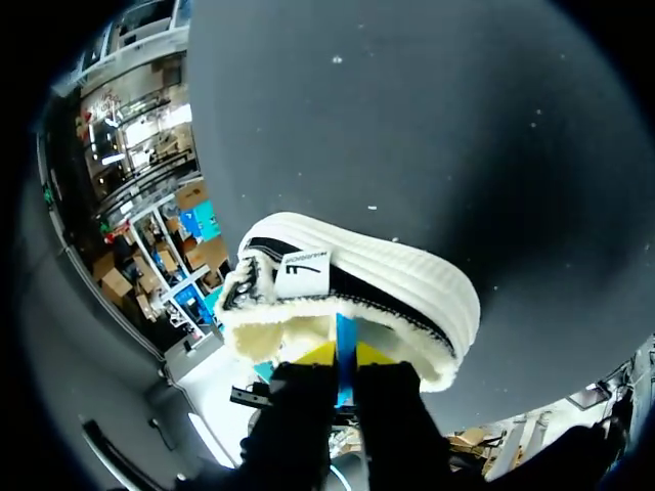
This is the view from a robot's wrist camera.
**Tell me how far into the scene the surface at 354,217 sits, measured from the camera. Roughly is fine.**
0.14 meters

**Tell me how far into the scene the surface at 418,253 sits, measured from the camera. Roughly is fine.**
0.12 meters

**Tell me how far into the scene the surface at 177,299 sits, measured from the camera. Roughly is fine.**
2.37 meters

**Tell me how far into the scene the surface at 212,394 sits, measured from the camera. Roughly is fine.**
2.54 meters

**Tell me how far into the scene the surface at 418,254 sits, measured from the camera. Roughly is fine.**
0.12 meters

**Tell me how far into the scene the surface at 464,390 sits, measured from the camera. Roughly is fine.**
0.15 meters

